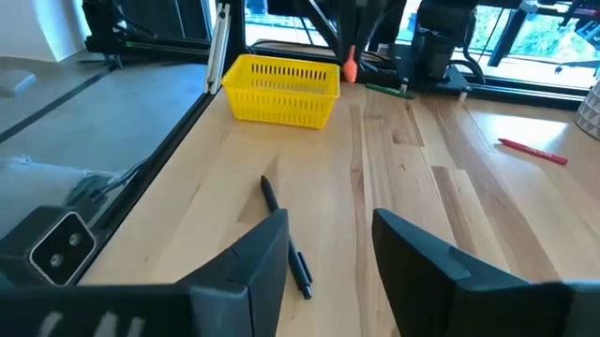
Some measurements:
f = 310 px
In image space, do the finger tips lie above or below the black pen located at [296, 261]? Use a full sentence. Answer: In the photo, the finger tips are above the black pen located at [296, 261].
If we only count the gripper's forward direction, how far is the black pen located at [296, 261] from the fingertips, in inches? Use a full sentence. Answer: For the fingertips to be even with the black pen located at [296, 261], the arm must advance 4.5 in.
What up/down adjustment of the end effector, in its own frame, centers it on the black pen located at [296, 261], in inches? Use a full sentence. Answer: The up/down offset of the black pen located at [296, 261] from the tool axis, in the gripper's own frame, is 4.2 in down.
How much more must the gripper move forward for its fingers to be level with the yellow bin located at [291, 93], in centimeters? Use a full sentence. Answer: The approach-axis offset between the TCP and the yellow bin located at [291, 93] is 29.8 cm.
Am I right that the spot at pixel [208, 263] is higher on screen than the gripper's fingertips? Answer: No.
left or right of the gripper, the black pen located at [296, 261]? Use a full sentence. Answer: Horizontally, the black pen located at [296, 261] is offset from the gripper to the left.
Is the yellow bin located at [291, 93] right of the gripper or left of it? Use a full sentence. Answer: The yellow bin located at [291, 93] is positioned to the gripper's left.
